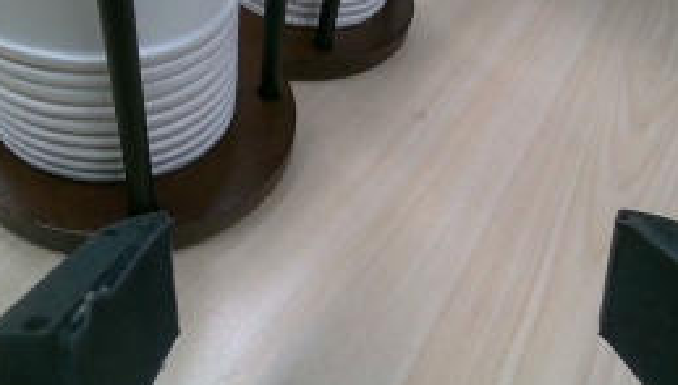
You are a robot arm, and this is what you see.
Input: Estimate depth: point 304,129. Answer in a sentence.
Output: The distance from the camera to point 304,129 is 0.208 m.
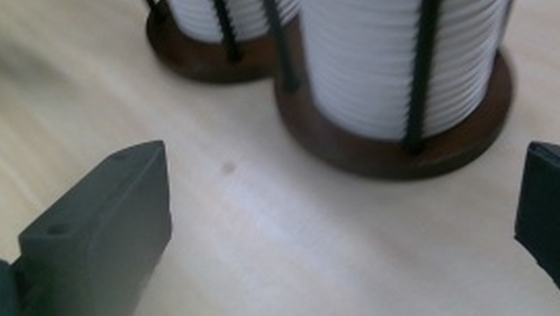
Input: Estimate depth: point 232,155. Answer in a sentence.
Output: The distance from the camera to point 232,155 is 0.201 m.
